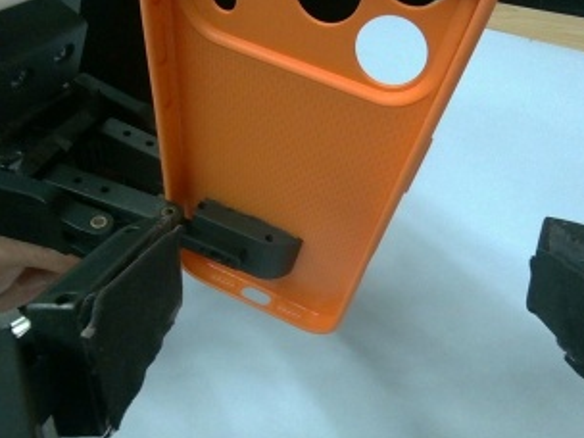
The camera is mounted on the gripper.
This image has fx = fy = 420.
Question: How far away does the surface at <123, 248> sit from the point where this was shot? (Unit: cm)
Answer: 7.6

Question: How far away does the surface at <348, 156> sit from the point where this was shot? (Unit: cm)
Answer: 12.1

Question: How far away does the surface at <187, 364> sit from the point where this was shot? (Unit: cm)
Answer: 26.0

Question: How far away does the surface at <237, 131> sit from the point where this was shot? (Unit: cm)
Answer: 13.2

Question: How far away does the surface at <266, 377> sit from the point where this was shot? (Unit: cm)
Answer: 23.9

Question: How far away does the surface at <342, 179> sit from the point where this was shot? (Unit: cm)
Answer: 12.6

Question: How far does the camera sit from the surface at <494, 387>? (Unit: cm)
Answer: 20.0

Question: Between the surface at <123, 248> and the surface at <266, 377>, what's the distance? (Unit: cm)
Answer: 18.4

